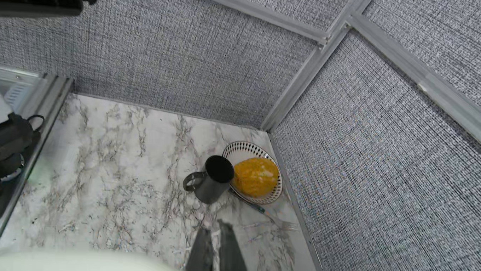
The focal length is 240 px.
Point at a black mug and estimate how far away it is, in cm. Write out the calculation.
Pixel: (209, 181)
Edges: (195, 194), (229, 160)
Apparent span = √((229 − 195)² + (194 − 160)²) = 48 px
Actual span ≈ 12.0 cm
Depth = focal length × actual span / apparent span = 240 × 12.0 / 48 = 60.0 cm
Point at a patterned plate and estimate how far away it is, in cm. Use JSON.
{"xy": [239, 151], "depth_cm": 79.3}
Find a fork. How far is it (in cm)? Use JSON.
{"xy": [287, 226], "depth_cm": 68.5}
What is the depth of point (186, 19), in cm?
67.9
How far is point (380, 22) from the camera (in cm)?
64.8
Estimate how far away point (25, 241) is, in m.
0.44
